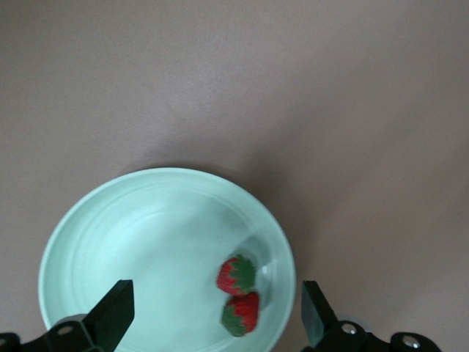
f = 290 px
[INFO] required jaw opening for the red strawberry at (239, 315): 2.9 cm
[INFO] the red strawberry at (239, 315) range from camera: 23.3 cm
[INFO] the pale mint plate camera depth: 23.9 cm
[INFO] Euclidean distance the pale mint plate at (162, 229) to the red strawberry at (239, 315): 9.6 cm
